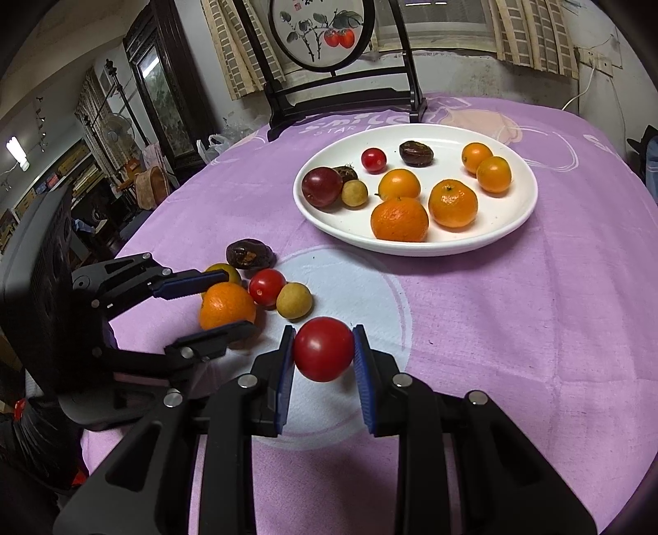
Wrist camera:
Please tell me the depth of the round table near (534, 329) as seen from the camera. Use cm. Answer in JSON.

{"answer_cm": 12.1}

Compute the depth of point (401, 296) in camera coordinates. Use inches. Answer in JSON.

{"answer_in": 6.9}

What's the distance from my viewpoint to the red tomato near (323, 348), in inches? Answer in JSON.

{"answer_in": 4.2}

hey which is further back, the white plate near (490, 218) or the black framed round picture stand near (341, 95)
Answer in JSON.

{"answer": "black framed round picture stand"}

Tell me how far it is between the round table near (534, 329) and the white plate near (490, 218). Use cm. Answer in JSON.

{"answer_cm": 11.0}

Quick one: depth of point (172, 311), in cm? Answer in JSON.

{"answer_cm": 23.5}

